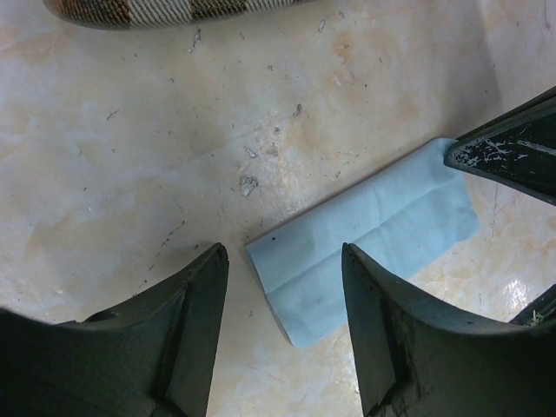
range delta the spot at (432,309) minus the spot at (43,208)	-4.7 centimetres.
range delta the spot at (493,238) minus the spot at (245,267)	6.5 centimetres.
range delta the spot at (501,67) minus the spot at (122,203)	7.6 centimetres.
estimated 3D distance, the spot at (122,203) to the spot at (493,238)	22.3 centimetres.
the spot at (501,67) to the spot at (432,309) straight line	20.3 centimetres.
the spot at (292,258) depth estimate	16.6 centimetres.
